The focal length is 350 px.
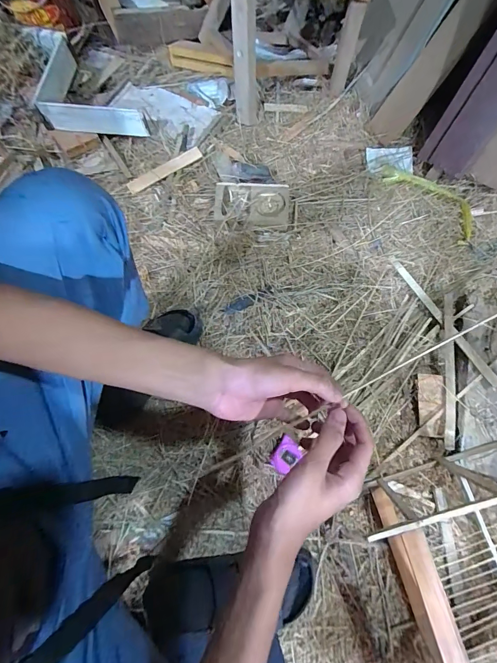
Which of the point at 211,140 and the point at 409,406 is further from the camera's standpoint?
the point at 211,140

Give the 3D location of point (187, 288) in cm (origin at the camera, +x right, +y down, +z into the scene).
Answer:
(-13.5, -11.1, 83.9)

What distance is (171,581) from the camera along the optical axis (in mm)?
661

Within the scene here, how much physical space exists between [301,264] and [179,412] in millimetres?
429

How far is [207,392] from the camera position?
1.111 ft

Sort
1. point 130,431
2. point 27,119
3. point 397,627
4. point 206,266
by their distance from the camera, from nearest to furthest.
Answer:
point 397,627 < point 130,431 < point 206,266 < point 27,119

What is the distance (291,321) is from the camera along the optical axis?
31.02 inches

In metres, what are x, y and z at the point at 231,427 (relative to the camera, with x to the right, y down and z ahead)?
(-0.024, 0.177, 0.698)

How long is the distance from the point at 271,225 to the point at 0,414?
2.156 feet

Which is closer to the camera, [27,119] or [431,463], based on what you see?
[431,463]

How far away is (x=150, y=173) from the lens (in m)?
0.96

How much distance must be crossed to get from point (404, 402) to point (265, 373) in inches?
18.93

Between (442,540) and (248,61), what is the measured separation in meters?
1.22

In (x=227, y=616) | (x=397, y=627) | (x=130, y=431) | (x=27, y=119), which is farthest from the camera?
(x=27, y=119)

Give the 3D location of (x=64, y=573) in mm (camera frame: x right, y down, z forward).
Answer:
(-189, 251, 426)

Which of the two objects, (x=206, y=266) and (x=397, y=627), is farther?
(x=206, y=266)

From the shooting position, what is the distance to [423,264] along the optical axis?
789 mm

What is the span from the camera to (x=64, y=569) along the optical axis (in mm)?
428

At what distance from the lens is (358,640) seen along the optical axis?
598 millimetres

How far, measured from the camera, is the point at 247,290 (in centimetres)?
80.8

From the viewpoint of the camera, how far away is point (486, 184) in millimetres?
829

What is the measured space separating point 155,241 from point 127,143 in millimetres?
363

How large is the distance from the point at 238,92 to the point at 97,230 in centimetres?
91.0
